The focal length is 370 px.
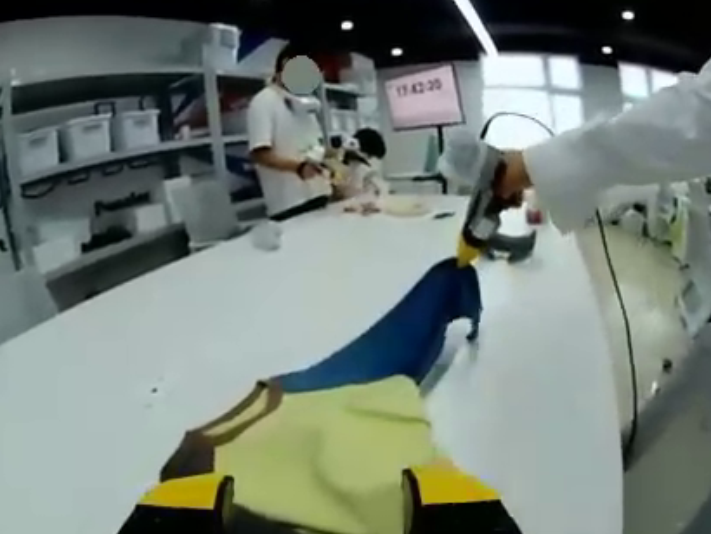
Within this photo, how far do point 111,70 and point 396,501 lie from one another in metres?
2.528

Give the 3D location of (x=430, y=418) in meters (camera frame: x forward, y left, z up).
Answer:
(0.381, -0.088, -0.167)

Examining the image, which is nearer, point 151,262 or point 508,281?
point 508,281

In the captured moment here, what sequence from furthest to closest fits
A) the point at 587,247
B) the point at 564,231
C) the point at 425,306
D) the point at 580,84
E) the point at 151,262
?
the point at 580,84 → the point at 587,247 → the point at 151,262 → the point at 425,306 → the point at 564,231

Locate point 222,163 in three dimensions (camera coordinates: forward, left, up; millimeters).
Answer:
(2516, 958, 781)

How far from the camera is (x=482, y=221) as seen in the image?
46.4cm

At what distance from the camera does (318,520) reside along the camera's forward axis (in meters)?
0.233

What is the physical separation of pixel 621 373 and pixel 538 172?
186.4 cm

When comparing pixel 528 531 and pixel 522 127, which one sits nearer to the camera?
pixel 528 531

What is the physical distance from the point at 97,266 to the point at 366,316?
2421 mm

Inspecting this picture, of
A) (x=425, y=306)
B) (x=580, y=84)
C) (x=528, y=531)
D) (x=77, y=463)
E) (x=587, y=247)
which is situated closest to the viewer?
(x=528, y=531)

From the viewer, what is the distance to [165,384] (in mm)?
460

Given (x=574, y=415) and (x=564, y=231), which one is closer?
(x=574, y=415)

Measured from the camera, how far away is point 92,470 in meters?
0.289

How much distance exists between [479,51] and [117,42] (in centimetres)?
495.3

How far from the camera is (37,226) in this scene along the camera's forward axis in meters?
1.583

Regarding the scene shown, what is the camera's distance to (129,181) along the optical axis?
2503mm

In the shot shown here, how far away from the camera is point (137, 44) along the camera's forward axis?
232.0cm

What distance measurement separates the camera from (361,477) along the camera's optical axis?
0.848 ft

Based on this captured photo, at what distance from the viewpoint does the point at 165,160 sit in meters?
2.797

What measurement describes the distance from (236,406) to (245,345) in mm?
164

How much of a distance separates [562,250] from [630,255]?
145.24 inches

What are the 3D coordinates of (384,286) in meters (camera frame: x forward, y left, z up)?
(0.769, -0.060, -0.041)
